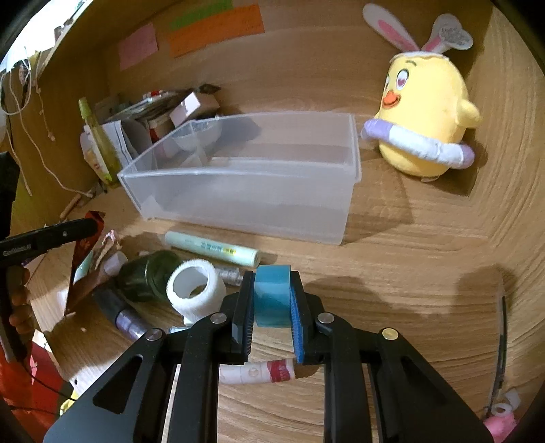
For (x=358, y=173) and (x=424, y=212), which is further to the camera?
(x=424, y=212)

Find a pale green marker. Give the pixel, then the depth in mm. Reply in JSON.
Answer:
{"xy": [213, 247], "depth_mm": 184}

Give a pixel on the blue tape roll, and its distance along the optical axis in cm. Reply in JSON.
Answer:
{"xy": [273, 296], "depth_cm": 10.2}

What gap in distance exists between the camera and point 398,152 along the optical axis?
7.97 inches

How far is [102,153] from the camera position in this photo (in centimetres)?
30.8

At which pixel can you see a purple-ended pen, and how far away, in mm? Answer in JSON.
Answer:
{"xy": [123, 315], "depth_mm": 130}

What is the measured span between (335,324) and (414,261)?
0.440 ft

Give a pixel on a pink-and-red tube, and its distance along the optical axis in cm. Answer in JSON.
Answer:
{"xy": [259, 371], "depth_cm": 10.4}

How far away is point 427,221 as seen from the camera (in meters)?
0.18

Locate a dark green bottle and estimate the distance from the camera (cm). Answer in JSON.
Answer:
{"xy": [150, 276], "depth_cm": 12.8}

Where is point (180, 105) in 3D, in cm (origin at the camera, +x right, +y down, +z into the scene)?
(-16.3, -22.2, 31.7)

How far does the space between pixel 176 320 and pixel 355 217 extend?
7.65 inches

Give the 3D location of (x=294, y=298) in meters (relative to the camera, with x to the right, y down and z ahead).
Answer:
(0.012, 0.033, 0.093)

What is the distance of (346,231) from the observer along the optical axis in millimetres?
192

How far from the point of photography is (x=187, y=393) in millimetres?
40

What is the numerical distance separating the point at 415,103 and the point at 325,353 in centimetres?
24.8

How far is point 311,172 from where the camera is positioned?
0.14m

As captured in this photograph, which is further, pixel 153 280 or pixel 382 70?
pixel 382 70

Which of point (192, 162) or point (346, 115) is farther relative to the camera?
point (192, 162)

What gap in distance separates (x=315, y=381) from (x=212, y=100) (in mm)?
451

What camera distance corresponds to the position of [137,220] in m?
0.26

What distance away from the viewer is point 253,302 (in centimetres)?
9.6
